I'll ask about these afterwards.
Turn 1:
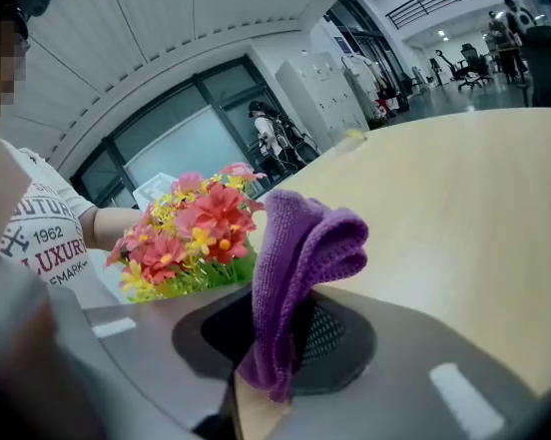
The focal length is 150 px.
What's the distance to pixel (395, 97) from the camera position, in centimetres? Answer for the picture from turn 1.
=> 210 cm.
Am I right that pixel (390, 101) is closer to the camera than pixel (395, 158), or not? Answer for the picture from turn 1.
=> No.
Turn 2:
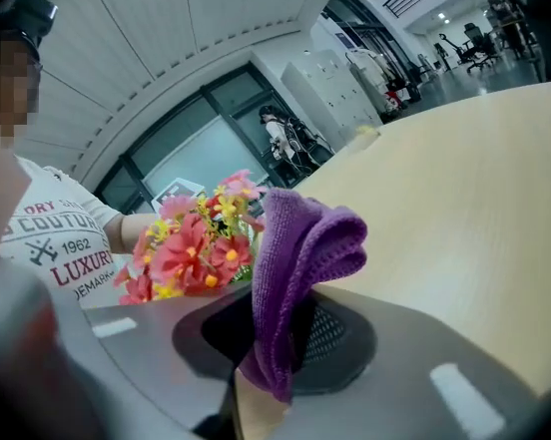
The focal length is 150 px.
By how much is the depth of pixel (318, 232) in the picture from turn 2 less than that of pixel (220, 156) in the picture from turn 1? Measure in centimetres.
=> 214 cm.
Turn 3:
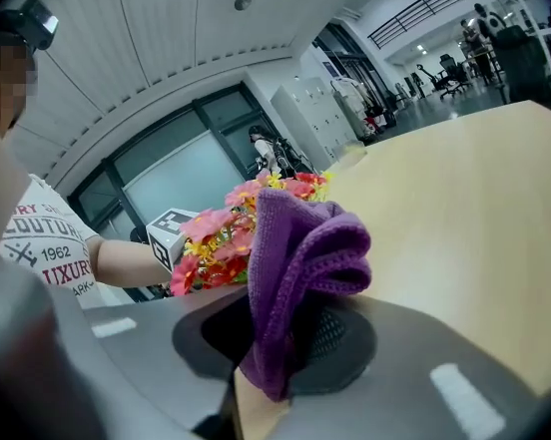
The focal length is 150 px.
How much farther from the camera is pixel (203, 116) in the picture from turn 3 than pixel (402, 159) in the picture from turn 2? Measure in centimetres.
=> 179 cm.
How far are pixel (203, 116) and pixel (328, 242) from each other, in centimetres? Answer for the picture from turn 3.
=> 294 cm.
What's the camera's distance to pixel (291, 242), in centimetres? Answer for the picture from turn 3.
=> 7 cm.
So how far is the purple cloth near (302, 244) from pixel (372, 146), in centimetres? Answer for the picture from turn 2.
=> 60 cm.
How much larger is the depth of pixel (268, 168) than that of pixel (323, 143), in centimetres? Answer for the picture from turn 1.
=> 44 cm.
